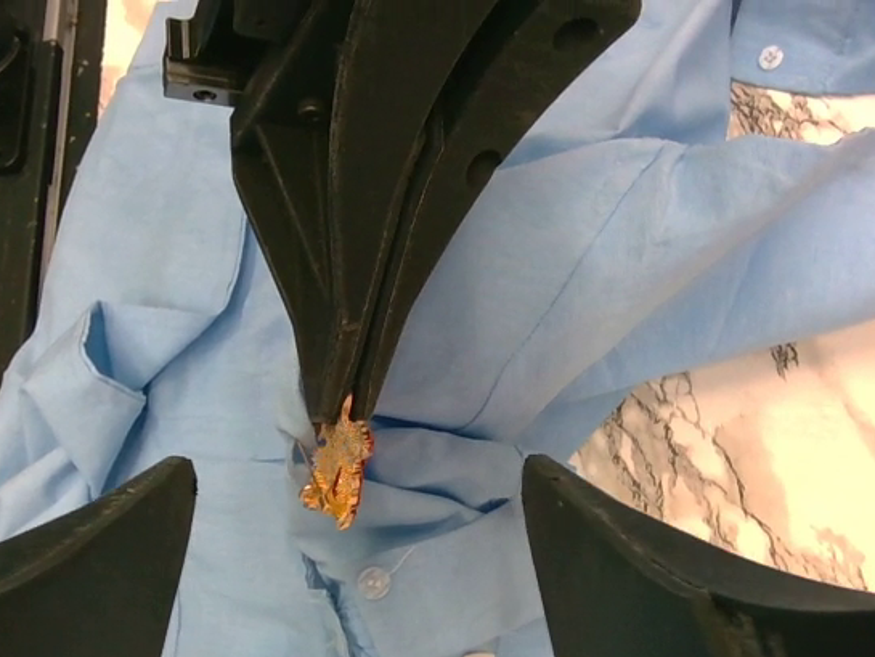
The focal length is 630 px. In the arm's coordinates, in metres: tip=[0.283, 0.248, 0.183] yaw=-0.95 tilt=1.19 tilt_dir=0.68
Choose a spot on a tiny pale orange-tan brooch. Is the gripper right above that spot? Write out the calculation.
Tiny pale orange-tan brooch: at (342, 450)
Spot straight below the gripper: (394, 508)
Offset right in the image ~ -0.008 m
Offset up in the image ~ 0.009 m
Image right, in the arm's axes = (cos(yaw), sin(yaw)) = (cos(-0.95), sin(-0.95)) = (0.582, -0.813)
Image up, in the arm's axes = (-sin(yaw), cos(yaw)) = (0.813, 0.582)
Move = offset right * image right + offset up * image up = -0.008 * (0.582, -0.813) + 0.009 * (0.813, 0.582) = (0.003, 0.012) m
New position = tip + move = (0.283, 0.248) + (0.003, 0.012) = (0.286, 0.260) m
Distance to move = sqrt(0.003**2 + 0.012**2) = 0.012 m
Lined up (within 0.02 m)? 0.012 < 0.02, so yes
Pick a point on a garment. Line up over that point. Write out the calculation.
Garment: at (639, 248)
Spot straight below the gripper: (394, 508)
Offset right in the image ~ 0.083 m
Offset up in the image ~ 0.077 m
Image right, in the arm's axes = (cos(yaw), sin(yaw)) = (cos(-0.95), sin(-0.95)) = (0.582, -0.813)
Image up, in the arm's axes = (-sin(yaw), cos(yaw)) = (0.813, 0.582)
Move = offset right * image right + offset up * image up = 0.083 * (0.582, -0.813) + 0.077 * (0.813, 0.582) = (0.111, -0.023) m
New position = tip + move = (0.283, 0.248) + (0.111, -0.023) = (0.394, 0.225) m
Distance to move = sqrt(0.111**2 + (-0.023)**2) = 0.113 m
Already lined up (within 0.02 m)? 0.113 >= 0.02, so no
